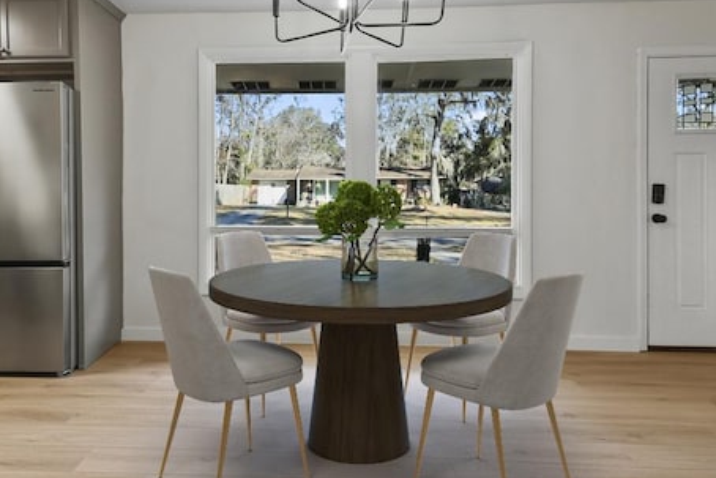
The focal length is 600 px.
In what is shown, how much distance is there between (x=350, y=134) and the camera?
164 inches

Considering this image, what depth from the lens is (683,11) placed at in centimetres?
403

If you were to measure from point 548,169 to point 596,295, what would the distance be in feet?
2.99

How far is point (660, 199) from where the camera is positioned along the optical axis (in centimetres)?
410

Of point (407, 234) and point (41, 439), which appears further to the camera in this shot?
point (407, 234)

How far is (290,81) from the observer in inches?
167

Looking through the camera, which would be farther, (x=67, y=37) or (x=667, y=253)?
(x=667, y=253)

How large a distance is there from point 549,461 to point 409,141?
7.79ft

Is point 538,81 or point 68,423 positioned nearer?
point 68,423

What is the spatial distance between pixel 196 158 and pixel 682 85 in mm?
3338

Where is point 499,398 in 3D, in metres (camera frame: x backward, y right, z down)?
(-2.06, 0.47, 0.53)

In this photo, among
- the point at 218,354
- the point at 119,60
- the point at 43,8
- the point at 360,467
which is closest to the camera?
the point at 218,354

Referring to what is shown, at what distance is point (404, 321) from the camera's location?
1997 millimetres

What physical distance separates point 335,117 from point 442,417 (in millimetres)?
2211

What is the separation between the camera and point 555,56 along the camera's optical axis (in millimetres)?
4071

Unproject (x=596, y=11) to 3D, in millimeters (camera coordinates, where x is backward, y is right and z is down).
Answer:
(-4044, 1600, -1532)

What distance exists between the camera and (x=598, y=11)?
159 inches

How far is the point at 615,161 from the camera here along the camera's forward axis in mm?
4114

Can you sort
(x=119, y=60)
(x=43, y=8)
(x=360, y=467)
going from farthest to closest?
1. (x=119, y=60)
2. (x=43, y=8)
3. (x=360, y=467)

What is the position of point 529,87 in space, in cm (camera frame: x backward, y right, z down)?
(-408, 115, -103)

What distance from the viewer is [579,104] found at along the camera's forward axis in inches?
161

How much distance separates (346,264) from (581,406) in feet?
4.97

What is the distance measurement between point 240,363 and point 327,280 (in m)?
0.52
